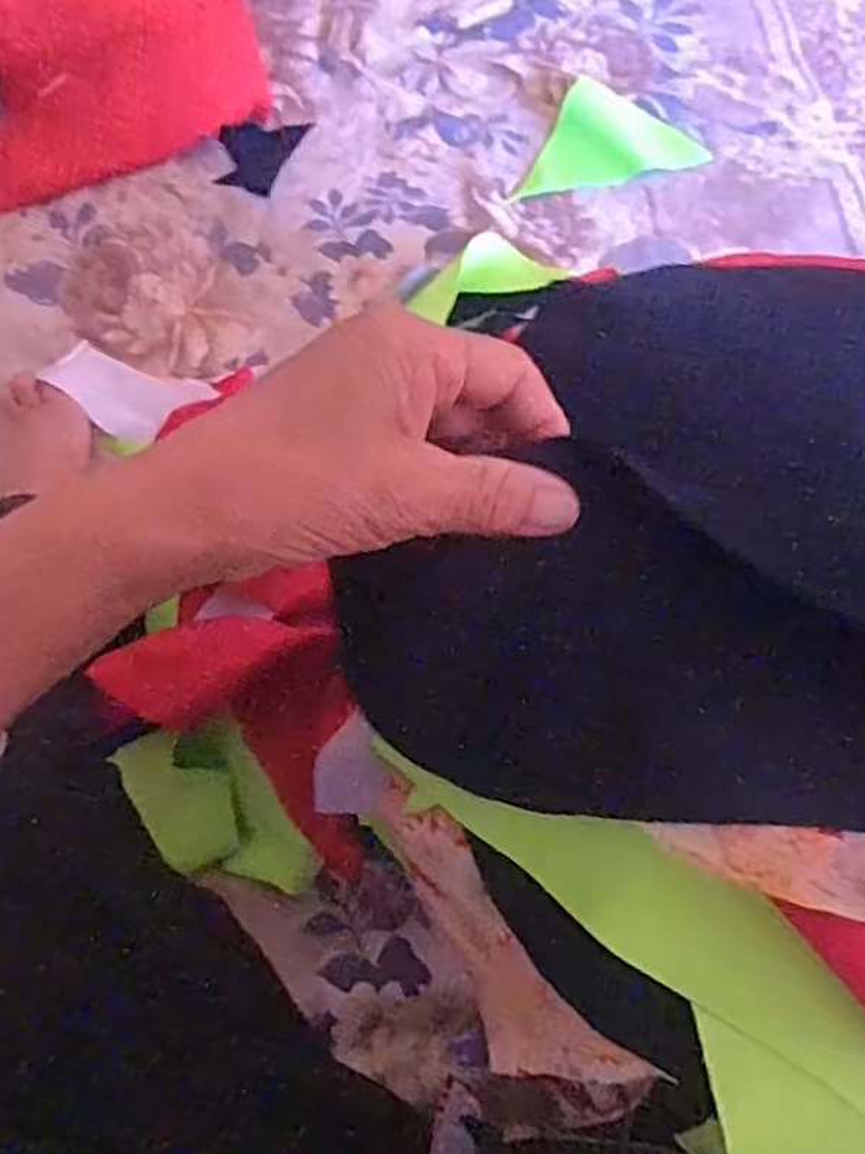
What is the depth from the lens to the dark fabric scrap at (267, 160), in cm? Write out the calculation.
Edge pixels: (219, 134), (307, 134)
Real size parallel to the image plane ≈ 8.1 cm
Size in the image = 307 - 219 = 88 px
Focal length ≈ 840 px
Distance from the camera = focal length · real size / size in the image = 840 · 8.1 / 88 = 77.3 cm
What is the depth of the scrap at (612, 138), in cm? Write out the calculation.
Edge pixels: (513, 191), (711, 160)
Real size parallel to the image plane ≈ 18.4 cm
Size in the image = √((711 - 513)² + (191 - 160)²) = 200 px
Distance from the camera = focal length · real size / size in the image = 840 · 18.4 / 200 = 77.3 cm
